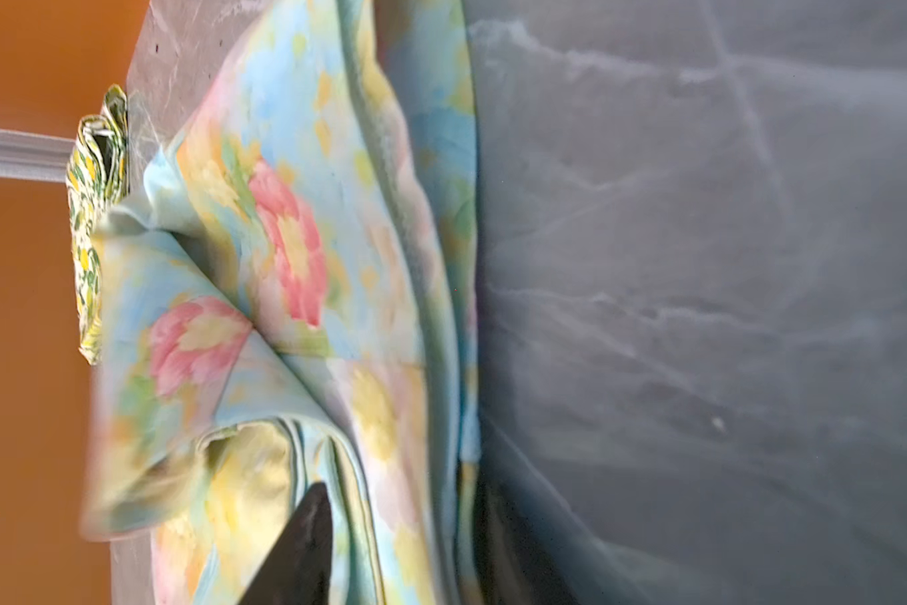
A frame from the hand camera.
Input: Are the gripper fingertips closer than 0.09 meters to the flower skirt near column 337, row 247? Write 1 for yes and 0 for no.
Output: 1
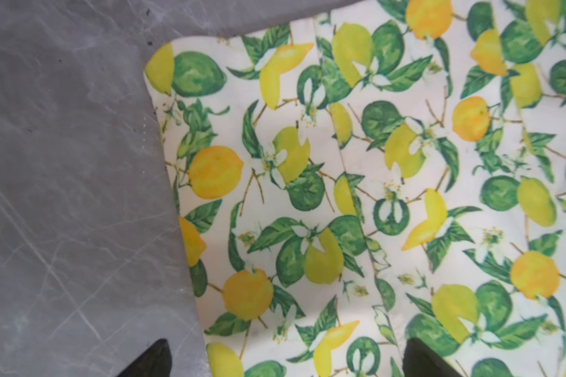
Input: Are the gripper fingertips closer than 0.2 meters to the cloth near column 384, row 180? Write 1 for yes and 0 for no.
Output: 1
